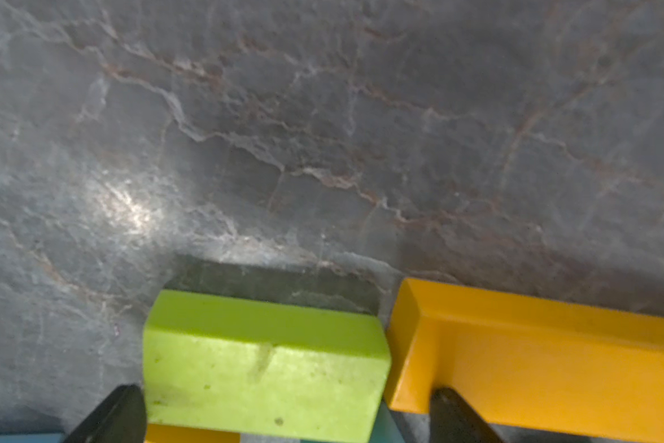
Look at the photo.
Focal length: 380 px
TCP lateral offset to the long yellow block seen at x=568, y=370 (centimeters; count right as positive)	7.0
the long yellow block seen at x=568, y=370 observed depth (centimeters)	9.2
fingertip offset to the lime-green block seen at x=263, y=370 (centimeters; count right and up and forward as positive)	(-0.5, 1.1, 0.2)
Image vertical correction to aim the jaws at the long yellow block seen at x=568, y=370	up
